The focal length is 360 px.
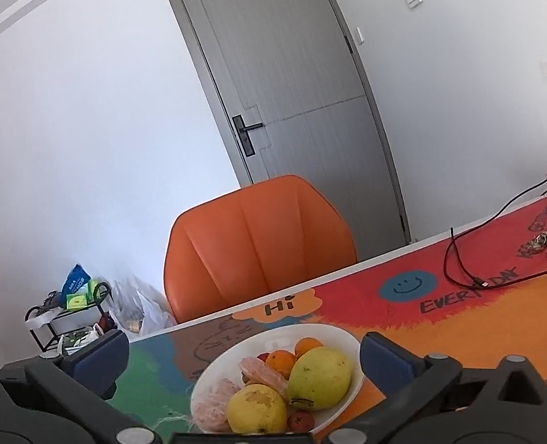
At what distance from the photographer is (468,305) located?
16.73 inches

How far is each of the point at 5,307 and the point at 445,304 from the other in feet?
9.134

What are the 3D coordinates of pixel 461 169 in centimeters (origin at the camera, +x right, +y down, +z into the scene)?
(72.2, -21.0, 124.0)

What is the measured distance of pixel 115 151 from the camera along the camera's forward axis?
1.896 m

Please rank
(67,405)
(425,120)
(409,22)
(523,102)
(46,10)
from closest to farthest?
1. (67,405)
2. (523,102)
3. (409,22)
4. (425,120)
5. (46,10)

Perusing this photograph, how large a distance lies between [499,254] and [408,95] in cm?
118.0

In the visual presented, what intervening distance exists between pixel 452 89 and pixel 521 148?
1.229 ft

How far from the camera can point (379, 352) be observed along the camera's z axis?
10.6cm

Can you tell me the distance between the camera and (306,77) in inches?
74.24

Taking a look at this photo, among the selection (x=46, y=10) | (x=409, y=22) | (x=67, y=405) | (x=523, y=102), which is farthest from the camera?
(x=46, y=10)

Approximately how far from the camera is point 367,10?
4.790 feet

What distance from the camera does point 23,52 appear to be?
1.683m

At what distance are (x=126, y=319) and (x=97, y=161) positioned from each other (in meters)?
0.930

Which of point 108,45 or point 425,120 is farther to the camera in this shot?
point 108,45

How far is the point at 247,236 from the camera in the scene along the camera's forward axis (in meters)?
0.924

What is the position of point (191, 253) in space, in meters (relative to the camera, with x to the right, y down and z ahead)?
(-0.206, 0.079, 0.887)

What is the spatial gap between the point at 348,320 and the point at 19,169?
87.72 inches

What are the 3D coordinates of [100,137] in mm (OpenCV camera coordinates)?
(-983, -503, 1867)

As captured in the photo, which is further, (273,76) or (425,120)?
(273,76)

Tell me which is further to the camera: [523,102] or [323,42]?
[323,42]

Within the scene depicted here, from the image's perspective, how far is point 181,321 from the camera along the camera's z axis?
83.5 centimetres

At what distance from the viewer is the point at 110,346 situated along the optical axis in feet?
0.353

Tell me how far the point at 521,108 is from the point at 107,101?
1949 millimetres
